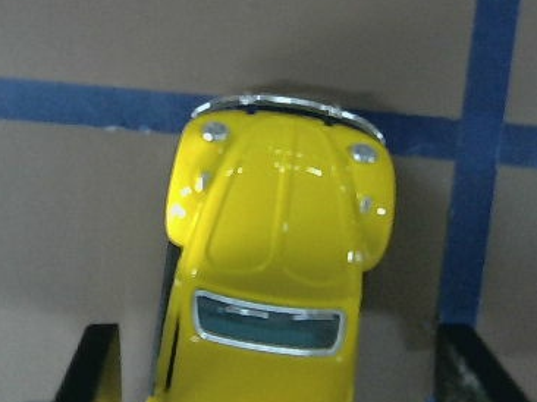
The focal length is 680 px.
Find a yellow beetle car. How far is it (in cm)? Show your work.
Pixel: (282, 181)
Opposite edges: (174, 272), (359, 295)
Span in the image = √((359 - 174)² + (295 - 272)²) = 186 px
Actual span ≈ 3.7 cm
Depth = focal length × actual span / span in the image = 680 × 3.7 / 186 = 13.5 cm
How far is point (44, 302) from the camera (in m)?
0.168
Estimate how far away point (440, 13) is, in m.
0.157
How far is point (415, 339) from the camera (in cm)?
16.7
